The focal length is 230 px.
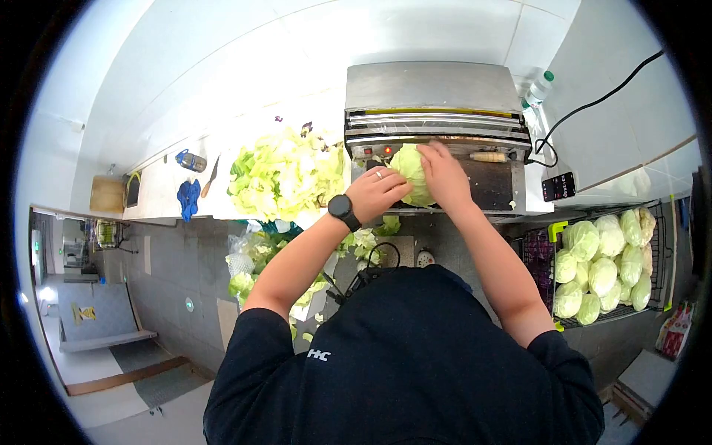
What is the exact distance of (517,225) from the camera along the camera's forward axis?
1335mm

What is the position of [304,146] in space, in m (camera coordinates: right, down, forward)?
(-0.182, -0.247, 0.688)

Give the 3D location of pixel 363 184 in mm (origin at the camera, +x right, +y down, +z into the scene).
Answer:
(6, -68, 404)

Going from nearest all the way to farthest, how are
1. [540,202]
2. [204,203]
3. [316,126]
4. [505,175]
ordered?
[505,175] → [540,202] → [316,126] → [204,203]

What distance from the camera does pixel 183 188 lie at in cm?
93.3

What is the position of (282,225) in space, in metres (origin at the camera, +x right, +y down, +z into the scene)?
(-0.447, 0.017, 1.242)

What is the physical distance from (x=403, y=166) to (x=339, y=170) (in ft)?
0.909

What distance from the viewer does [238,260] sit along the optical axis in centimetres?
115.1

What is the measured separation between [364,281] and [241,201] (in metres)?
0.525

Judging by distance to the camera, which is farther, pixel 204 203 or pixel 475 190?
pixel 204 203

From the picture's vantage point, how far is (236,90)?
88.4 cm

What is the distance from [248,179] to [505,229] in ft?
4.972

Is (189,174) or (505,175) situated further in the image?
(189,174)

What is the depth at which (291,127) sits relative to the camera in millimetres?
755

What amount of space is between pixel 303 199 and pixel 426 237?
0.950 m

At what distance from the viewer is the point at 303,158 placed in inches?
27.39

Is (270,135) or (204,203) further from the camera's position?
(204,203)

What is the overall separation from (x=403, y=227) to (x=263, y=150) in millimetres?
999

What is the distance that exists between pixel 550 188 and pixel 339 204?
2.191ft

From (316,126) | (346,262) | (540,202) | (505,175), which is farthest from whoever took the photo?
(346,262)

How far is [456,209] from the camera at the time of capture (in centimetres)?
35.9

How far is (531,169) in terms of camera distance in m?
0.581

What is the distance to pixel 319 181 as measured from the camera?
69.4cm
